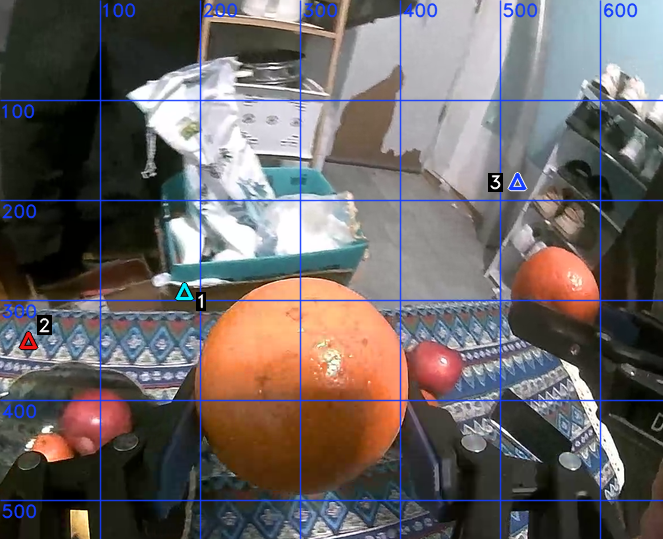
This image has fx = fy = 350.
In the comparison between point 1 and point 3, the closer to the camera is point 1.
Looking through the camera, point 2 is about 299mm away.
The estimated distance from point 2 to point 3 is 1675mm.
